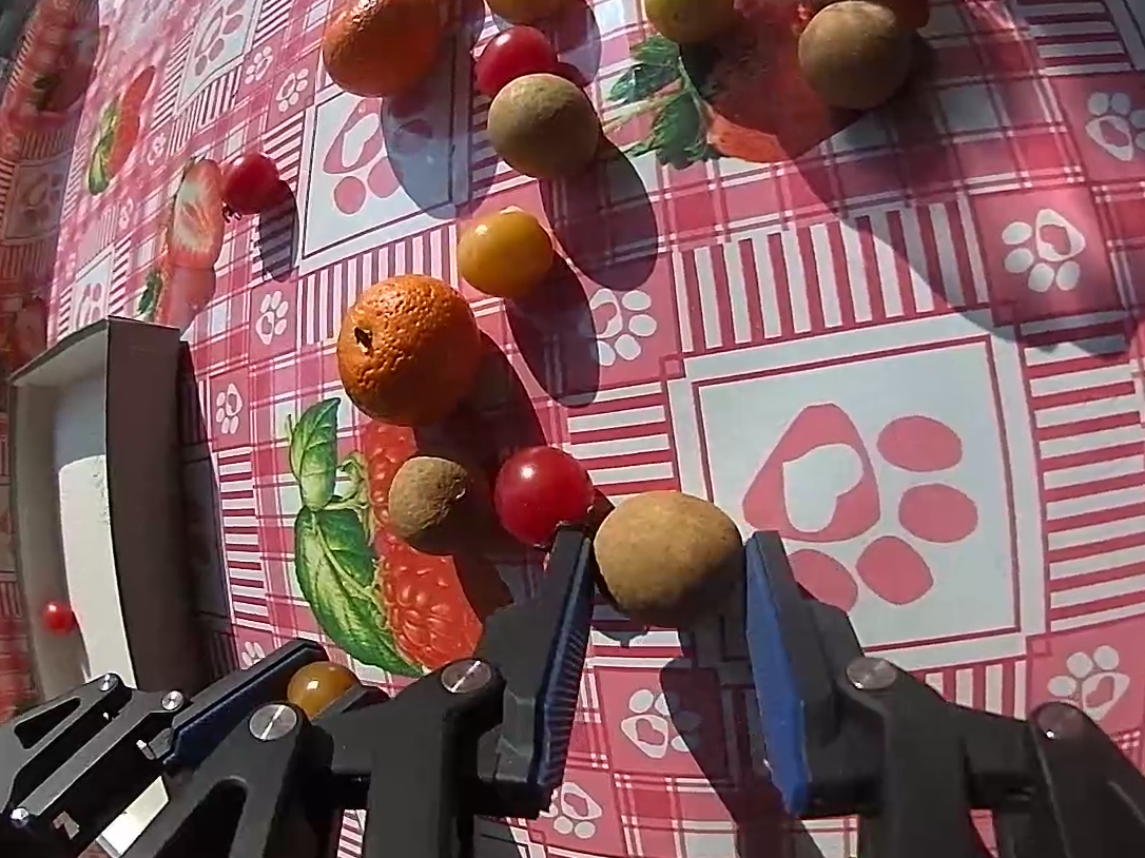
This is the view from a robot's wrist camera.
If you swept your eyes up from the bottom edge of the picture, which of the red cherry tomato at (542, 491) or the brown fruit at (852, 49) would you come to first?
the red cherry tomato

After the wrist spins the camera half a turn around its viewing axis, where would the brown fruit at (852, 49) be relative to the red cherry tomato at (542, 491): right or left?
left

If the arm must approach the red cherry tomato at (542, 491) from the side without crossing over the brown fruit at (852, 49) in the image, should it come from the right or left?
left

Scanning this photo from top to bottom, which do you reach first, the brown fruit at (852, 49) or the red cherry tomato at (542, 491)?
the brown fruit

